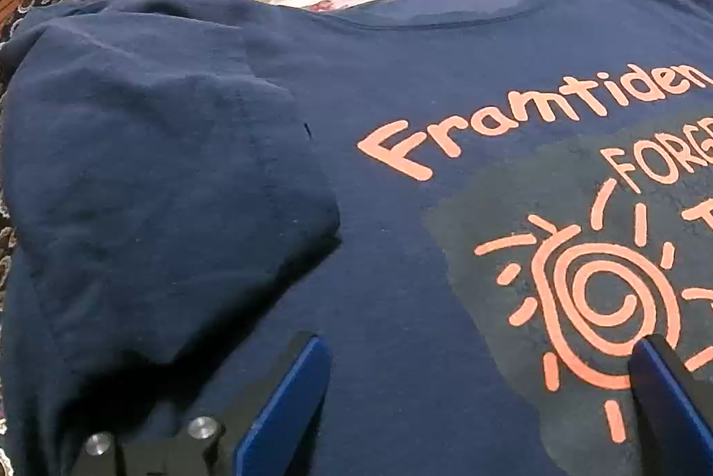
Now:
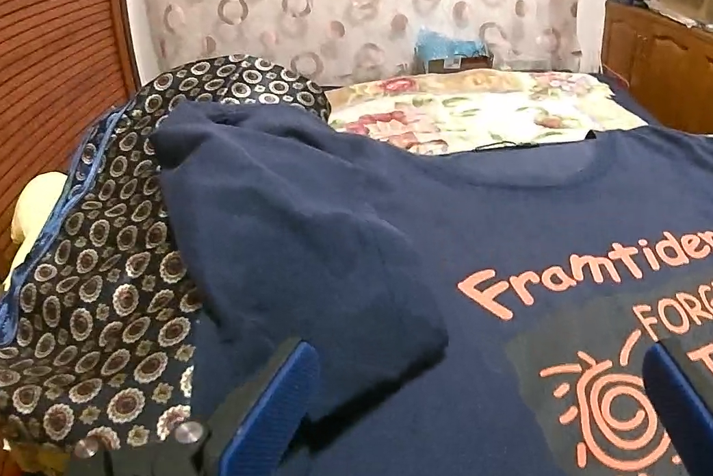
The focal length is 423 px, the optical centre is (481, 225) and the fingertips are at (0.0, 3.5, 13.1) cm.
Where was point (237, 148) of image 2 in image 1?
[74, 32]
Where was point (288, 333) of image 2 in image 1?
[124, 244]
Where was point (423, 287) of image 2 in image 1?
[304, 150]
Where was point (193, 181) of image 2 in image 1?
[23, 83]
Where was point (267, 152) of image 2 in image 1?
[118, 30]
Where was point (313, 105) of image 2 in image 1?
out of view
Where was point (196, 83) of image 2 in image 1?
out of view
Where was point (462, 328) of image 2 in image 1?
[364, 200]
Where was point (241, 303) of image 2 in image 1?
[57, 213]
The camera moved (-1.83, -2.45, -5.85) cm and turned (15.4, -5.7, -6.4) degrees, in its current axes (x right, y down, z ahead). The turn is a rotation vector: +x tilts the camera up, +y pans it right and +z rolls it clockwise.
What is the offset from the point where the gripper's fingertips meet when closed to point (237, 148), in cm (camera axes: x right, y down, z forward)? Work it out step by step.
Match in image 1: (74, 32)
Lens distortion: too large to triangulate
Estimated depth ≈ 18.7 cm
Right of the camera ≈ -12.5 cm
Down from the camera ≈ -3.9 cm
From the fingertips = (right, down, depth) - fingertips = (-12.5, -3.9, 18.7) - (0.0, 3.5, 13.1) = (-12.5, -7.4, 5.6) cm
Between the fingers? no
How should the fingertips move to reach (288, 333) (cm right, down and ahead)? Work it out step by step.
Match in image 1: (124, 244)
Lens distortion: too large to triangulate
Estimated depth ≈ 14.9 cm
Right of the camera ≈ -7.6 cm
Down from the camera ≈ 4.2 cm
From the fingertips = (right, down, depth) - fingertips = (-7.6, 4.2, 14.9) - (0.0, 3.5, 13.1) = (-7.6, 0.7, 1.8) cm
Between the fingers? no
